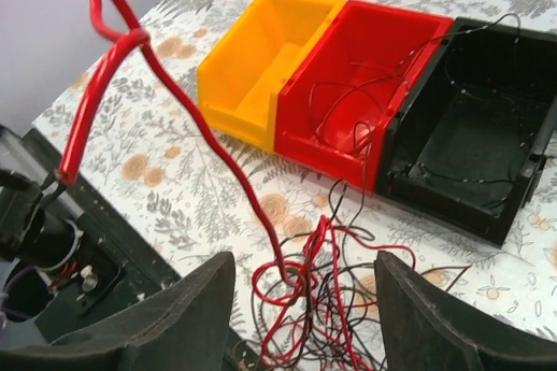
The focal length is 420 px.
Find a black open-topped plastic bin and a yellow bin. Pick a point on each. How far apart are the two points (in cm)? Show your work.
Black open-topped plastic bin: pixel (463, 157), depth ≈ 40.8 cm
Yellow bin: pixel (244, 73), depth ≈ 52.3 cm
Offset across the image ≈ 25.8 cm
Depth offset = 52.3 - 40.8 = 11.5 cm
Distance = √(offset across the image² + depth offset²) = √(25.8² + 11.5²) = 28.2 cm
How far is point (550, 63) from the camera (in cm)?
36.4
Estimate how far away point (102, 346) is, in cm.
6.6
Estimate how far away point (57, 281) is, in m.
0.490
